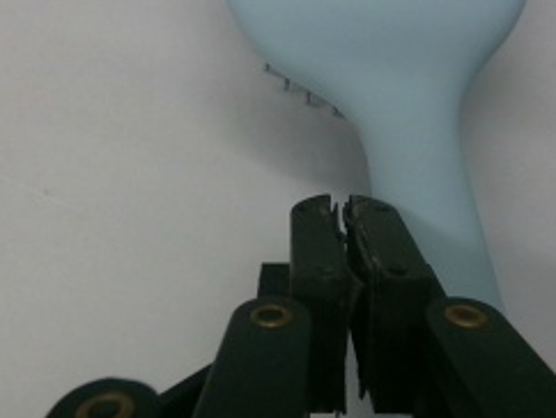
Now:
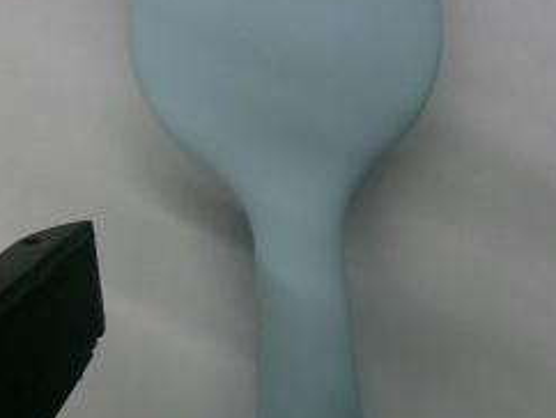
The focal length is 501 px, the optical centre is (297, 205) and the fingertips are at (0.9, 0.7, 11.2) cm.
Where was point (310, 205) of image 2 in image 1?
[422, 104]
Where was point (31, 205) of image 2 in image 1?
[130, 177]
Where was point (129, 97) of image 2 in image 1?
[219, 62]
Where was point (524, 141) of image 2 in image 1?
out of view
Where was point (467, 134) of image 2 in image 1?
out of view
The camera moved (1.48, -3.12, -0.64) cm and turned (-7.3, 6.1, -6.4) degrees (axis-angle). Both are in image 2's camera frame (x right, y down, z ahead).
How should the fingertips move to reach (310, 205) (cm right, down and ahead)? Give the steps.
Match in image 1: (422, 104)
Lens distortion: small
Corrected for the turn = (422, 104) rotated by (7.3, -6.1, 6.4) degrees = (384, 51)
Disparity in y = 51 - 205 = -154 px
Pixels from centre = 51 - 205 = -154 px
Depth = (focal length * move down - pixels from centre * move ahead) / disparity = (501 * (-3.12) - (-154) * (-0.64)) / (-154) = (-1563.12 - 98.56) / (-154) = -1661.68 / (-154) = 10.8 cm
Right of the camera = (x - centre x) * depth / focal length = (310 - 297) * 10.8 / 501 = 0.3 cm
Down from the camera = (y - centre y) * depth / focal length = (205 - 205) * 10.8 / 501 = 0.0 cm
From the fingertips = (right, down, depth) - fingertips = (0.3, 0.0, 10.8) - (0.9, 0.7, 11.2) = (-0.6, -0.7, -0.4) cm
Would the fingertips close on that exact spot? yes
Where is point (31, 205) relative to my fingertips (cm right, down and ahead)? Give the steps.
Match in image 1: (130, 177)
Lens distortion: small
Corrected for the turn = (130, 177) rotated by (7.3, -6.1, 6.4) degrees = (73, 87)
Disparity in y = 87 - 205 = -118 px
Pixels from centre = 87 - 205 = -118 px
Depth = (focal length * move down - pixels from centre * move ahead) / disparity = (501 * (-3.12) - (-118) * (-0.64)) / (-118) = (-1563.12 - 75.52) / (-118) = -1638.64 / (-118) = 13.9 cm
Right of the camera = (x - centre x) * depth / focal length = (31 - 297) * 13.9 / 501 = -7.4 cm
Down from the camera = (y - centre y) * depth / focal length = (205 - 205) * 13.9 / 501 = 0.0 cm
From the fingertips = (right, down, depth) - fingertips = (-7.4, 0.0, 13.9) - (0.9, 0.7, 11.2) = (-8.3, -0.7, 2.7) cm
Would the fingertips close on that exact spot? no
